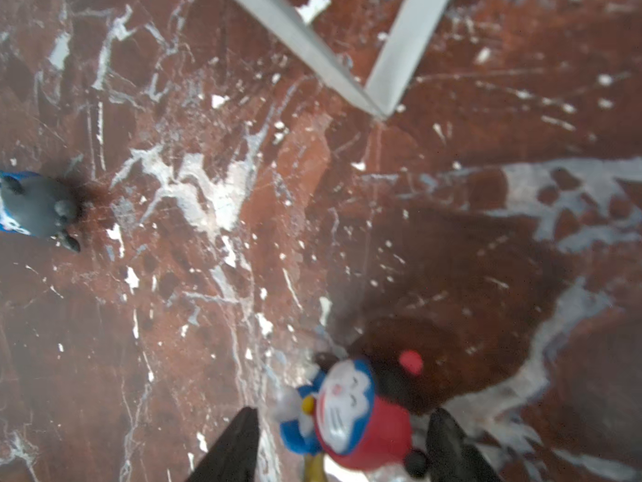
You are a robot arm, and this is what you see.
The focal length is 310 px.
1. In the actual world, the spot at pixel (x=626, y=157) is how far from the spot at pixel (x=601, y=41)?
Approximately 0.028 m.
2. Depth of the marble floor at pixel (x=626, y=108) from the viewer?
Approximately 0.073 m.
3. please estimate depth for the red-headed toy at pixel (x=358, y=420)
Approximately 0.082 m.
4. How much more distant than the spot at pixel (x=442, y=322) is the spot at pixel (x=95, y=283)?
Approximately 0.083 m.
